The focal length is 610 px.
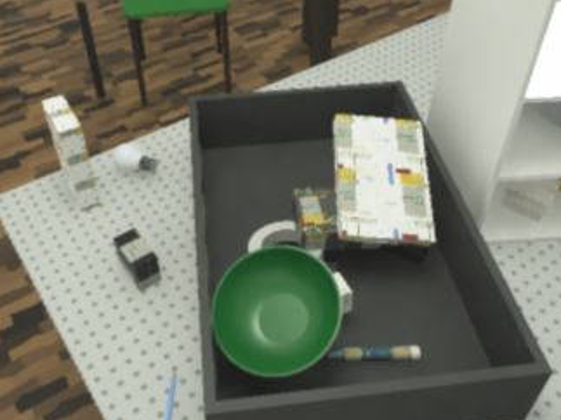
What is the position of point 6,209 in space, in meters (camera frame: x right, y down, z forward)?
(-0.480, -0.002, 1.060)

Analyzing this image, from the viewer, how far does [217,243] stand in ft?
3.308

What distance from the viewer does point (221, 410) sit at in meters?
0.688

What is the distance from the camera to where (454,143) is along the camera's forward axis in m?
1.049

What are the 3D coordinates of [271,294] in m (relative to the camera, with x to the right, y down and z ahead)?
(-0.012, 0.112, 0.832)

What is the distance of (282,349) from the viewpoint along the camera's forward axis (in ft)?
2.616

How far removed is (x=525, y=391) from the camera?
75.3 centimetres

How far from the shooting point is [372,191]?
2.995 feet

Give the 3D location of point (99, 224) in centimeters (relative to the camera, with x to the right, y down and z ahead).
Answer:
(-30.8, 2.4, 103.8)

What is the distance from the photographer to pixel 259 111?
1.127 meters

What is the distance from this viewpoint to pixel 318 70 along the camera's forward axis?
1376 millimetres

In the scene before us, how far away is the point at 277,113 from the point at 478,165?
379 mm

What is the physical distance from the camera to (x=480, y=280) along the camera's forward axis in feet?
2.834

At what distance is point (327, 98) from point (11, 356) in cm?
130.1
